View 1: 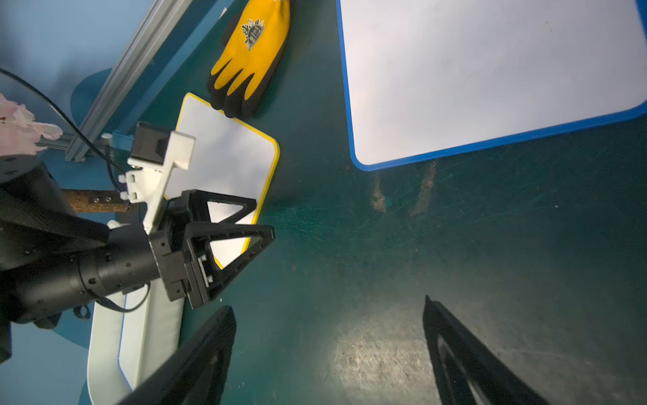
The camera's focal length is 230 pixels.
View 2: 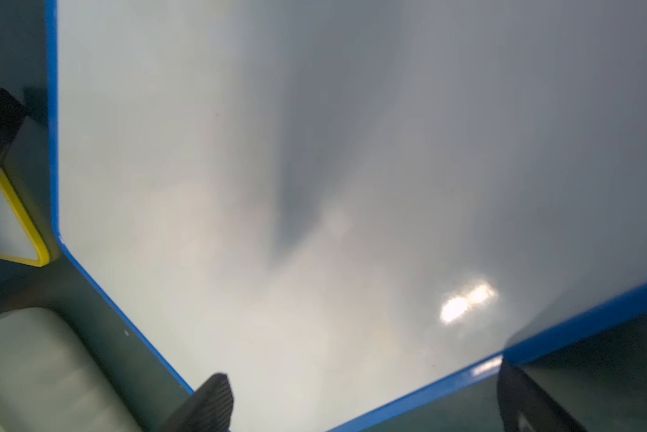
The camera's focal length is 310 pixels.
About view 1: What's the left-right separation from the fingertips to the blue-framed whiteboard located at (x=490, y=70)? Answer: Right: 135 mm.
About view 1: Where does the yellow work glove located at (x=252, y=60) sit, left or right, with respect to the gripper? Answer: Left.
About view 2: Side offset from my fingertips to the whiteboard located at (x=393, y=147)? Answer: Right: 10 mm.
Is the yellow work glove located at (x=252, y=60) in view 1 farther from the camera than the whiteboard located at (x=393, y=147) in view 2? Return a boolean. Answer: True
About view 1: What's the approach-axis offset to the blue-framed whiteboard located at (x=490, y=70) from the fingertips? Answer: ~146 mm.
